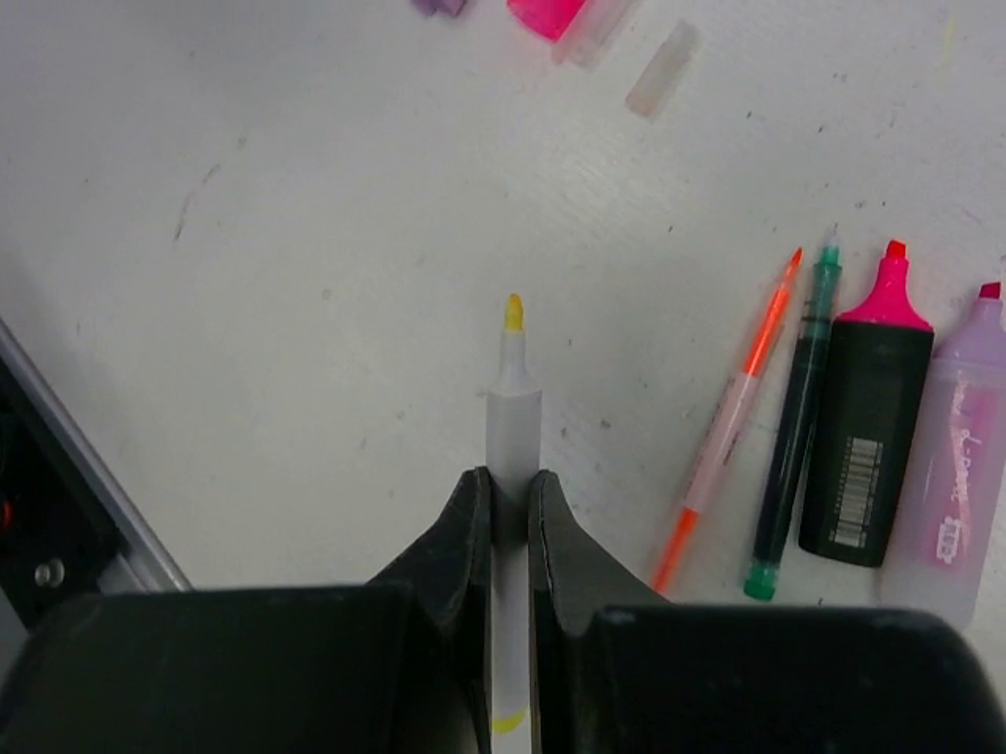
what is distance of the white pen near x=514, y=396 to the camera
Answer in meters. 0.135 m
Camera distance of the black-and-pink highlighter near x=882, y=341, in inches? 7.1 in
